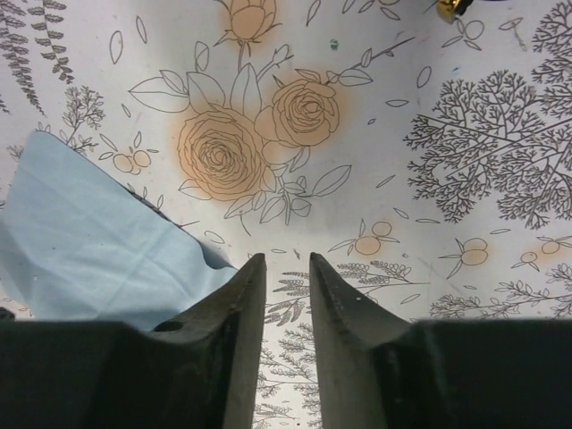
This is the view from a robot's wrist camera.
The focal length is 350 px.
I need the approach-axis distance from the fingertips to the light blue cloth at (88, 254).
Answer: 2.9 cm
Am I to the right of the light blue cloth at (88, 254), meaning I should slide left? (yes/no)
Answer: yes
